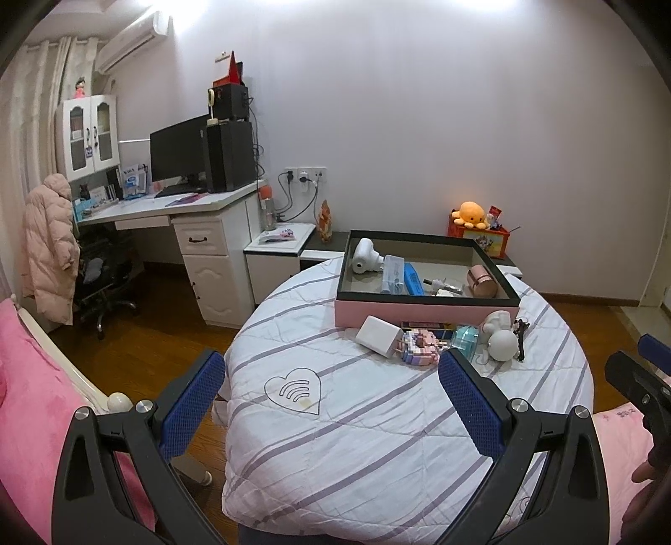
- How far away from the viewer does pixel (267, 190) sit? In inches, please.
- Pixel (267, 190) lies at roughly 54.8 in from the camera.
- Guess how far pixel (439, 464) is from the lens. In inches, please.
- The distance from the camera to pixel (439, 464) is 7.1 in.
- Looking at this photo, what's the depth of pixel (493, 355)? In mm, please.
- The z-distance from the camera to pixel (493, 355) is 280 mm.
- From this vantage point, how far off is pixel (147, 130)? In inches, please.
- Pixel (147, 130) is at a depth of 54.7 in.
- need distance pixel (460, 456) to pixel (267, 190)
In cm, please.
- From pixel (460, 456) to pixel (267, 190) it is 146.1 cm.
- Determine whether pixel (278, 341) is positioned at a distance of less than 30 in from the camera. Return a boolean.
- true
